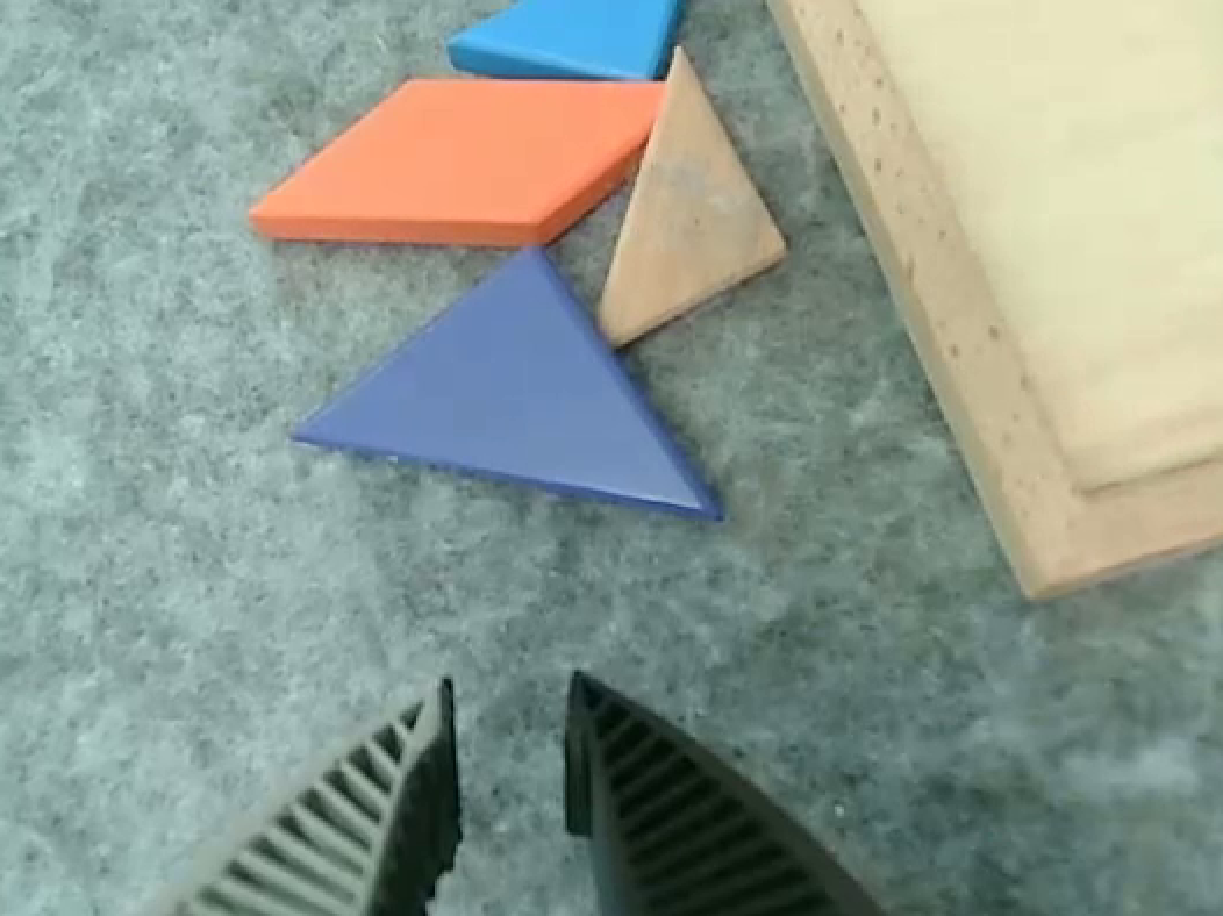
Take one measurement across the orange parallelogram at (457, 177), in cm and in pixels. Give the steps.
Actual size: about 2.8 cm
Edges: (456, 244), (461, 77)
Size in pixels = sqrt((461 - 456)^2 + (244 - 77)^2) = 167 px
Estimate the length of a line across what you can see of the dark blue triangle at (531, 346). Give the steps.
Actual size: about 3.3 cm
Edges: (506, 480), (548, 261)
Size in pixels = sqrt((548 - 506)^2 + (480 - 261)^2) = 223 px
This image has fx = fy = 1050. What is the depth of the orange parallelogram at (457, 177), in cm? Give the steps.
Depth = focal length * actual size / size in pixels = 1050 * 2.8 / 167 = 17.6 cm
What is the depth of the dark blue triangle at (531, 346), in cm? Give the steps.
Depth = focal length * actual size / size in pixels = 1050 * 3.3 / 223 = 15.5 cm
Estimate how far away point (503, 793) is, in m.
0.152
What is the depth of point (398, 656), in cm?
15.9
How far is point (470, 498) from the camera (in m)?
0.163
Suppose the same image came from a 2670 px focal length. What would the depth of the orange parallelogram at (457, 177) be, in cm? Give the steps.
Depth = focal length * actual size / size in pixels = 2670 * 2.8 / 167 = 44.8 cm
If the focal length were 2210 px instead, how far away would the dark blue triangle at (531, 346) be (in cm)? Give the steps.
Depth = focal length * actual size / size in pixels = 2210 * 3.3 / 223 = 32.7 cm
